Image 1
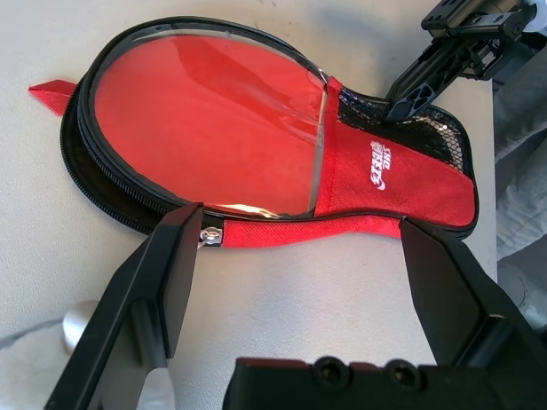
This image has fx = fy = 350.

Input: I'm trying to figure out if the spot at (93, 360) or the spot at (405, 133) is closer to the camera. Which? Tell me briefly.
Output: The spot at (93, 360), by the look of it.
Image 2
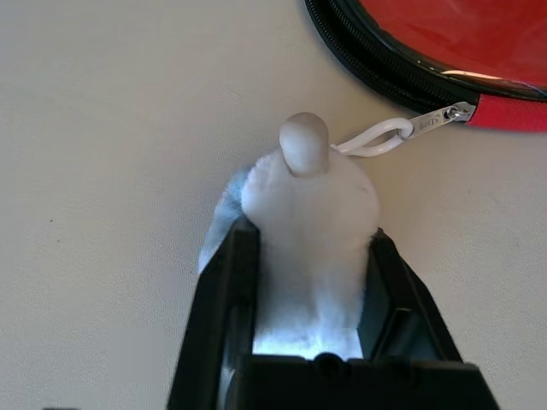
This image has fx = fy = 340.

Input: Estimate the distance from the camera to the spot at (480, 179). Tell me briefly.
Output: Approximately 16.4 cm.
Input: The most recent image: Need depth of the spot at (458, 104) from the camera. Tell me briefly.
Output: Depth: 15.9 cm.
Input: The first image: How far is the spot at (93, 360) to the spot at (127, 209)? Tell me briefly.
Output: Straight line: 14.6 cm.
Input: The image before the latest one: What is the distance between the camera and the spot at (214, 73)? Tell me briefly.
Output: I'd estimate 25.0 cm.
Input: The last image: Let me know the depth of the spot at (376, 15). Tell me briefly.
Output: 16.3 cm from the camera.
